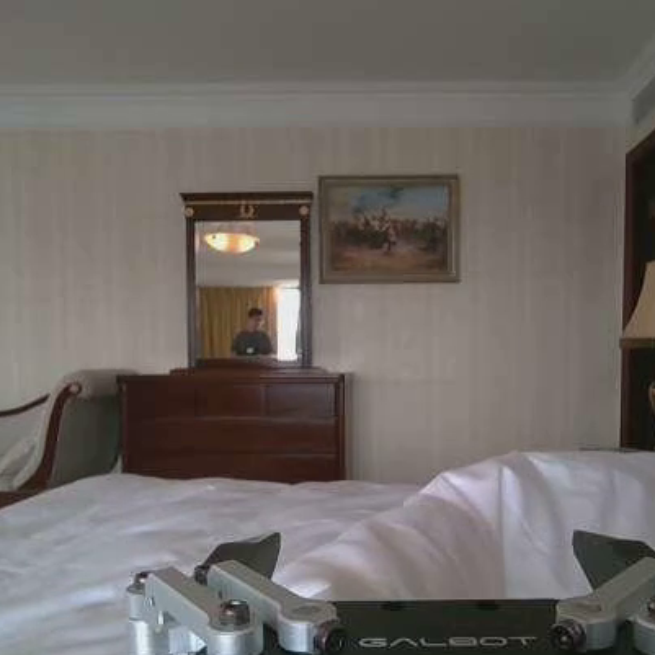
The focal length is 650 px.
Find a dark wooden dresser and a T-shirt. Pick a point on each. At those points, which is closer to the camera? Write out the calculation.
Dark wooden dresser: pixel (265, 425), depth ≈ 324.8 cm
T-shirt: pixel (250, 343), depth ≈ 366.7 cm
Compare the depths: 324.8 < 366.7
Closer: dark wooden dresser
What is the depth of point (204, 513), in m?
1.35
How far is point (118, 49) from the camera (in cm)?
315.5
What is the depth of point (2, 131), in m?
3.63
